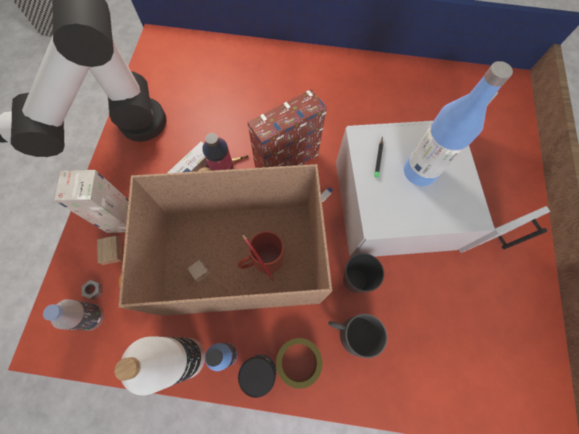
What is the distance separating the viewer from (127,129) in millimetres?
911

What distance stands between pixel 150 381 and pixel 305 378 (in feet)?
1.181

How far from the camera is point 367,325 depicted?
0.794 m

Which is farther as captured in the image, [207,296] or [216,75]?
[216,75]

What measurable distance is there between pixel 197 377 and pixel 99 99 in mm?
1675

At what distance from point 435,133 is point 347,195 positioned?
279 millimetres

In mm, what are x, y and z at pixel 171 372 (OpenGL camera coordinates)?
(-192, -252, -544)

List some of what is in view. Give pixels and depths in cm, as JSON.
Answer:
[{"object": "can", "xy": [257, 375], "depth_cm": 65.7}, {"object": "block", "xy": [109, 250], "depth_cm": 82.1}, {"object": "box", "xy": [93, 199], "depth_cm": 67.9}]

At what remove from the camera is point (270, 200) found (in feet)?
2.763

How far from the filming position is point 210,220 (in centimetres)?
88.0

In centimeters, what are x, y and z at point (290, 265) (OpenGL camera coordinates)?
(0.3, -12.2, -84.1)

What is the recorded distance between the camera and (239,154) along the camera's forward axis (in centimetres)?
95.3

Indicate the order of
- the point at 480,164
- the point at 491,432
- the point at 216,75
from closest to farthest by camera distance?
the point at 491,432 < the point at 480,164 < the point at 216,75

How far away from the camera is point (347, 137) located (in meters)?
0.788

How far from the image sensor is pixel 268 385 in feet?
2.137

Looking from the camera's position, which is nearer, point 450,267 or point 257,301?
point 257,301

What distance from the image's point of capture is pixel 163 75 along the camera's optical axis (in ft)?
3.430

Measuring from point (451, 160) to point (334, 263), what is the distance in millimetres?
365
